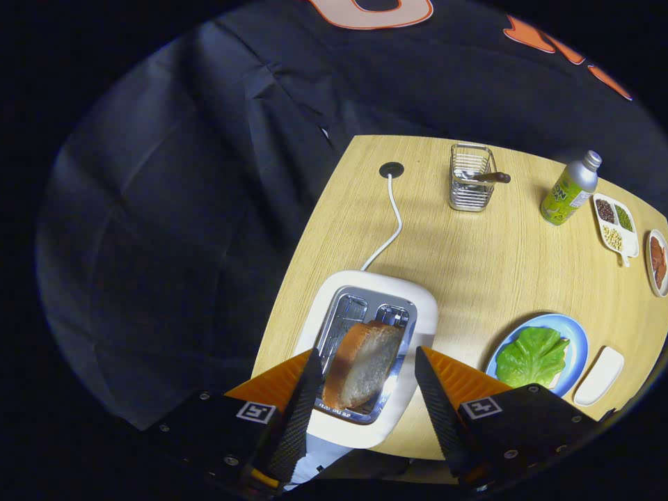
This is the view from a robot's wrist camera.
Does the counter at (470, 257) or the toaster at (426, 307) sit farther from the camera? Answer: The counter
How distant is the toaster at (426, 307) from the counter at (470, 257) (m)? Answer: 0.217 metres
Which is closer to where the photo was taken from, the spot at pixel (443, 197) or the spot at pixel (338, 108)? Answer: The spot at pixel (443, 197)
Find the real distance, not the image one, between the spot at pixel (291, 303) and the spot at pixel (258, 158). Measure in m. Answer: 0.563 metres
